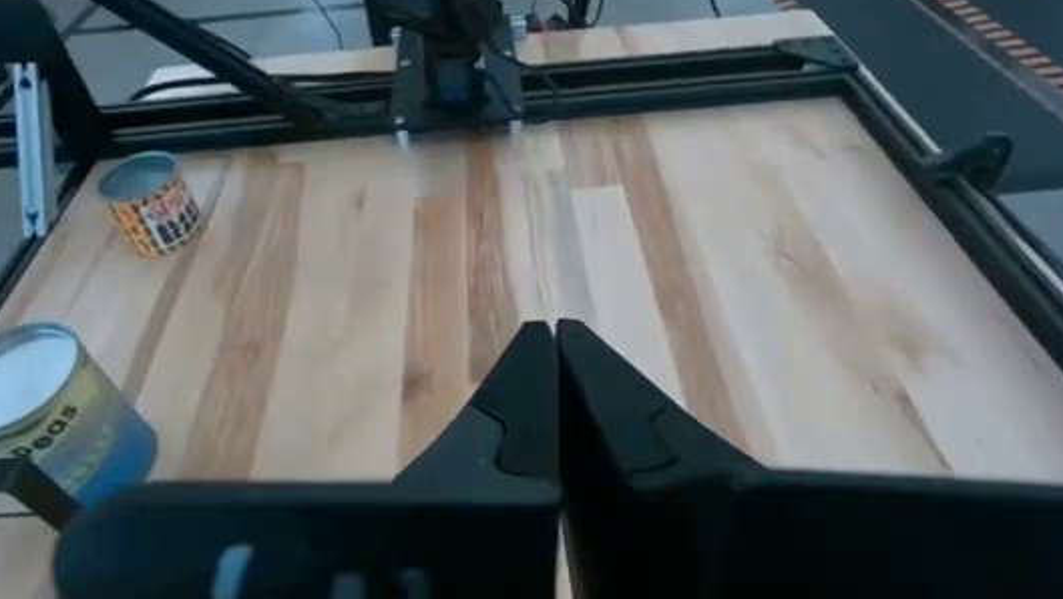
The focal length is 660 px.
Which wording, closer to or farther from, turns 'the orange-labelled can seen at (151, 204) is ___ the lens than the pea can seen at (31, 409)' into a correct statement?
Farther from.
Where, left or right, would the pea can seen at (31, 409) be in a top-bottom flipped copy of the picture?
Left.
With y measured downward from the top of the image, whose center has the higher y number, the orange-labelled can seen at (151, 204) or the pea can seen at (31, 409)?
The pea can.
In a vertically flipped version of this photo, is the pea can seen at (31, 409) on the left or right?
Left.
